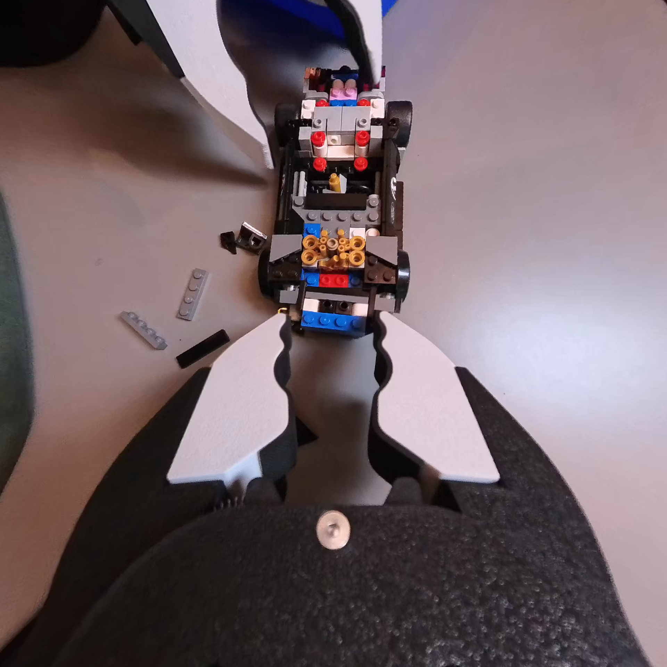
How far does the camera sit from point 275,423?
0.241 feet

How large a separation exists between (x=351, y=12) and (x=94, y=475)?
0.889 ft

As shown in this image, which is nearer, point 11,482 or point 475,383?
point 475,383

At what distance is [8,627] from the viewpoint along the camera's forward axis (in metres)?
0.149

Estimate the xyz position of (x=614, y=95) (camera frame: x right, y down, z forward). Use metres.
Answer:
(0.177, -0.150, 0.176)

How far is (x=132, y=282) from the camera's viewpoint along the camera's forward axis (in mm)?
178

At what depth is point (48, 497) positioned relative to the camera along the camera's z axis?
6.28 inches

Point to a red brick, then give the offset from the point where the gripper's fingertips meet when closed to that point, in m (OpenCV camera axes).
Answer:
(333, 279), offset (0.000, -0.019, -0.001)

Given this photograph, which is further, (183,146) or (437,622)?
(183,146)

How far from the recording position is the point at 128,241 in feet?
0.599

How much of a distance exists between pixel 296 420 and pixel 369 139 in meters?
0.159

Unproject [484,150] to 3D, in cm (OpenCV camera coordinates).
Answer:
(9.5, -11.6, 17.6)

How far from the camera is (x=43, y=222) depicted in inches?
7.43

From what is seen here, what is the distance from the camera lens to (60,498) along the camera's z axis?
6.26 inches

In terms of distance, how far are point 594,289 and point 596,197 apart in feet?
0.188

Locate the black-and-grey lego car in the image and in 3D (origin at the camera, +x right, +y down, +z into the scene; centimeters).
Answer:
(339,202), at (0.3, -6.9, 14.6)

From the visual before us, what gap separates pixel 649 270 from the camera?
0.158 m

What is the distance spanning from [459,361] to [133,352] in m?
0.193

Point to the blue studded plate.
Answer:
(330, 322)

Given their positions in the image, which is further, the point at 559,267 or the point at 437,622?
the point at 559,267

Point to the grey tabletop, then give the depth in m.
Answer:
[505, 252], 0.166 m
